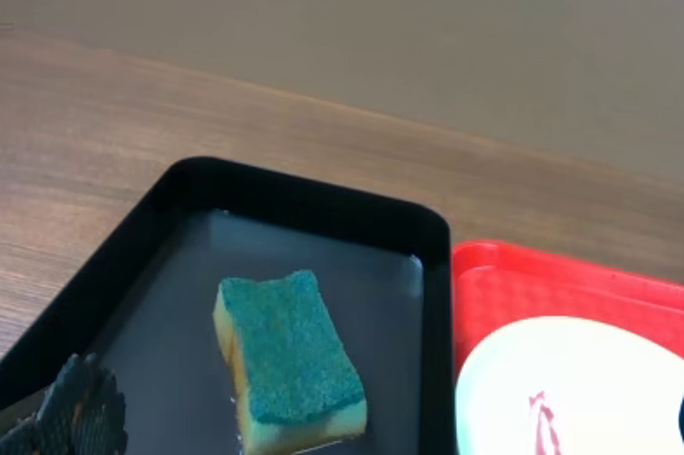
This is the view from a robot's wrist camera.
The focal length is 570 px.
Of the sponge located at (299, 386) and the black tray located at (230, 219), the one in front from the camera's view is the sponge.
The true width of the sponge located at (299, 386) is 5 centimetres.
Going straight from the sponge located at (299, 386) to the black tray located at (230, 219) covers 17 centimetres.
